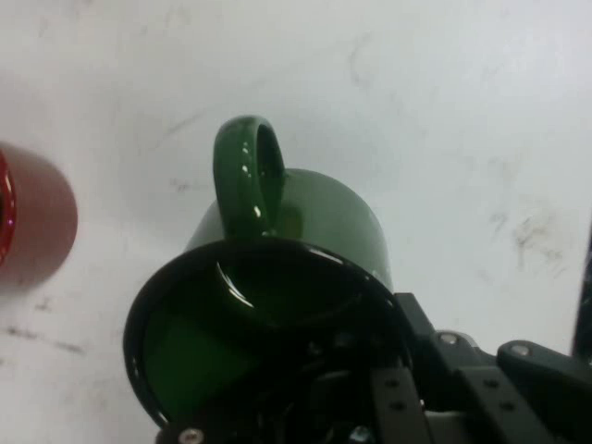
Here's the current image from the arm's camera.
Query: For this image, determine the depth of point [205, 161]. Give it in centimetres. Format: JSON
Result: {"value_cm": 34.4}
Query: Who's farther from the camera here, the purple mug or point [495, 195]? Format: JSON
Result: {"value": null}
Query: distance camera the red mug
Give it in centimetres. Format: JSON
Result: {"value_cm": 28.6}
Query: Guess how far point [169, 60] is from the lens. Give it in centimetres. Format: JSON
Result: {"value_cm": 34.7}
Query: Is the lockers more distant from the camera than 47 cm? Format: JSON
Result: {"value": null}
